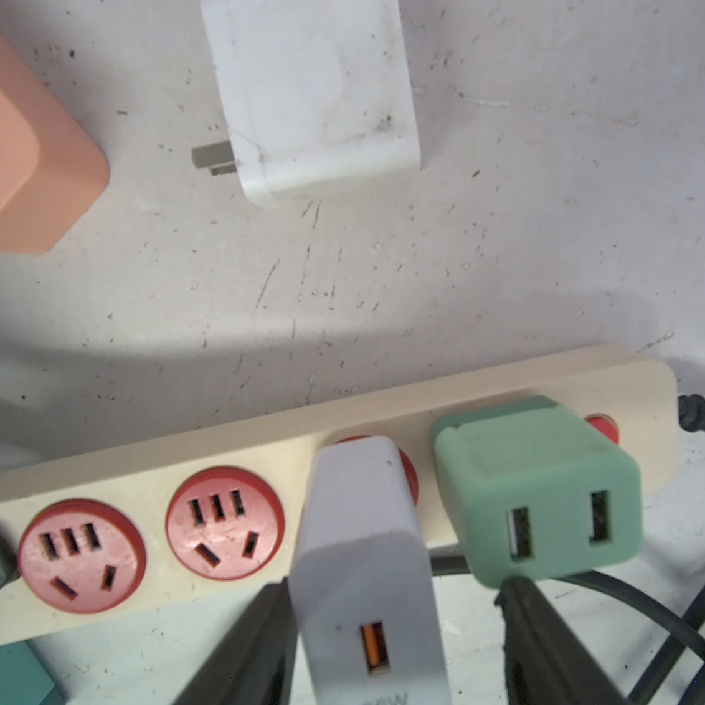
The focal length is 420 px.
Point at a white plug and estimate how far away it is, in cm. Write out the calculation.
Location: (370, 517)
Edges: (293, 609), (432, 584)
Span in the image = √((432 - 293)² + (609 - 584)²) = 141 px
Real span ≈ 2.9 cm
Distance from the camera = focal length × real span / span in the image = 420 × 2.9 / 141 = 8.6 cm
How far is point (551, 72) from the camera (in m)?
0.149
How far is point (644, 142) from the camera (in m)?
0.153
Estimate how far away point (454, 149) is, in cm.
15.4
